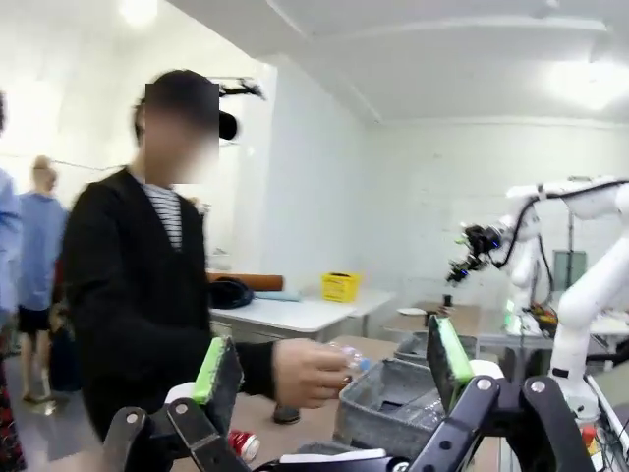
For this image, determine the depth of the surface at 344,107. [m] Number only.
2.93
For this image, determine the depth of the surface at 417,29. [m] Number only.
1.84
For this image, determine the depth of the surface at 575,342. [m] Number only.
0.76
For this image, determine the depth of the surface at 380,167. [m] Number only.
3.26
